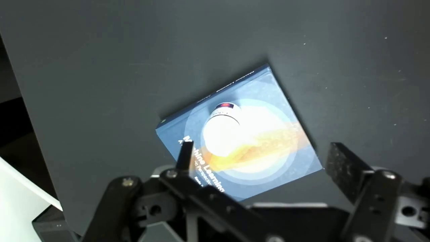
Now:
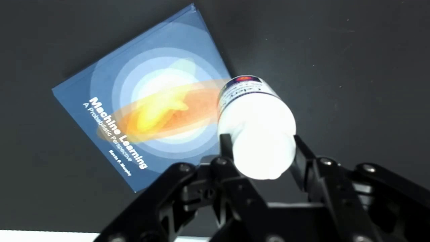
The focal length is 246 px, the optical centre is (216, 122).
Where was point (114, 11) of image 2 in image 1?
[203, 71]
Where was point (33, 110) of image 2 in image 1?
[135, 144]
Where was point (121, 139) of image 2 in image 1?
[205, 168]
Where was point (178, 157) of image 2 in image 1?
[251, 184]
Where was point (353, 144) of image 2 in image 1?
[410, 174]
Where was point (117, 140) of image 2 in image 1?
[202, 169]
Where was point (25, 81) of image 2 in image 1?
[132, 122]
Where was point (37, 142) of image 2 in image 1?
[135, 168]
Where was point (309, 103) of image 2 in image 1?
[365, 138]
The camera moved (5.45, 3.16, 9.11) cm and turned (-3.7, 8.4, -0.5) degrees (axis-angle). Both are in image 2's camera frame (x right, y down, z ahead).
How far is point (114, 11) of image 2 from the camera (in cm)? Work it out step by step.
Same point in image 1: (203, 71)
Lens distortion: small
Corrected for the turn = (203, 71) rotated by (3.7, -8.4, 0.5) degrees = (166, 53)
Parallax in x = 166 - 114 = 52 px
Pixels from centre = 166 - 216 = -50 px
Depth = (focal length * move right - pixels from centre * move ahead) / parallax = (246 * 5.45 - (-50) * 9.11) / 52 = (1340.7 - (-455.5)) / 52 = 1796.2 / 52 = 34.5 cm
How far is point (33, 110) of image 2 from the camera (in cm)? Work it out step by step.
Same point in image 1: (135, 144)
Lens distortion: small
Corrected for the turn = (135, 144) rotated by (3.7, -8.4, 0.5) degrees = (93, 128)
Parallax in x = 93 - 33 = 60 px
Pixels from centre = 93 - 216 = -123 px
Depth = (focal length * move right - pixels from centre * move ahead) / parallax = (246 * 5.45 - (-123) * 9.11) / 60 = (1340.7 - (-1120.53)) / 60 = 2461.23 / 60 = 41.0 cm
